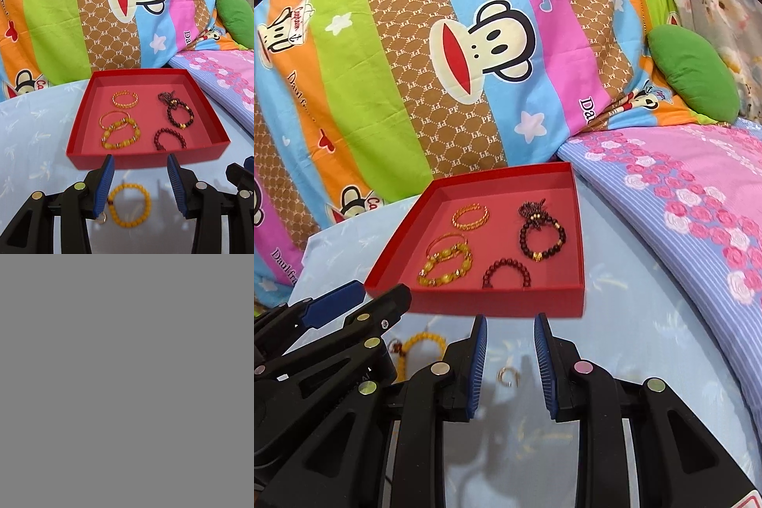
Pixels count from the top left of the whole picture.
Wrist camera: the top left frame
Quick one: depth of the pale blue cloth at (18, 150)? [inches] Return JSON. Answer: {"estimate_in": 10.5}
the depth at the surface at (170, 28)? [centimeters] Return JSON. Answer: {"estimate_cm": 37.4}
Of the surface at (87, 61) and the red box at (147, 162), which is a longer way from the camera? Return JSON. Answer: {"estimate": "surface at (87, 61)"}
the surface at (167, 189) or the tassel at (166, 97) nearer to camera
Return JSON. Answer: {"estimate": "surface at (167, 189)"}
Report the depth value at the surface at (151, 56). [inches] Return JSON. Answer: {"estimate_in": 15.7}
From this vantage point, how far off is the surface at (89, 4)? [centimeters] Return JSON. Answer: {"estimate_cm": 27.2}
